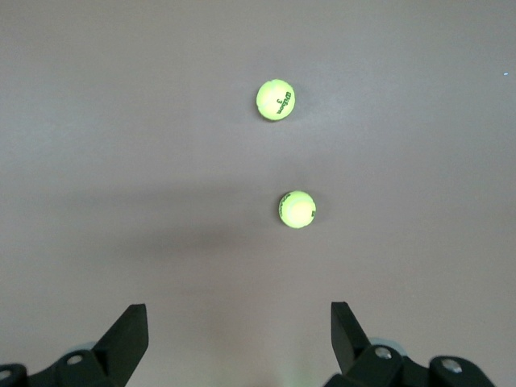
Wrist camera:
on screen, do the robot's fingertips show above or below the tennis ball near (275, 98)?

below

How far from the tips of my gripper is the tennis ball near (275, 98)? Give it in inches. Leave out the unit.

16.6

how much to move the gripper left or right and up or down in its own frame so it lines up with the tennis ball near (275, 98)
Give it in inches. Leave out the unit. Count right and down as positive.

[1.6, -7.0]

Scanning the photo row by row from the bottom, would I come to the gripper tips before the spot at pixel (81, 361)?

no

